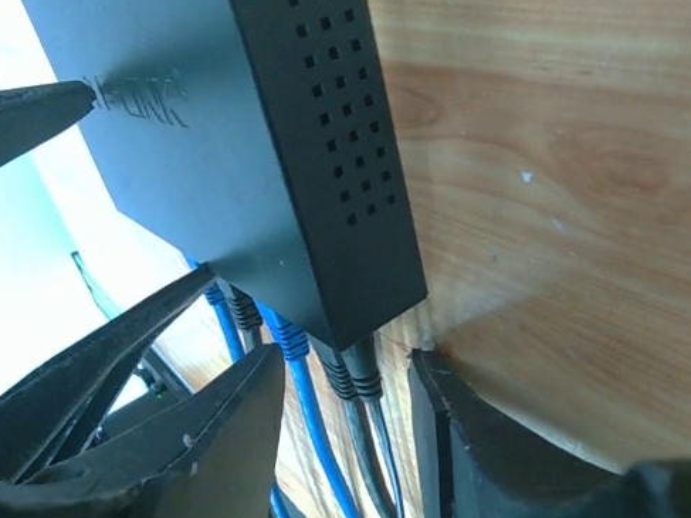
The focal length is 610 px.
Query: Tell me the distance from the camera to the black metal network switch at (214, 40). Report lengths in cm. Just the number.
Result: 10.4
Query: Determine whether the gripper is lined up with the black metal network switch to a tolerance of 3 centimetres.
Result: No.
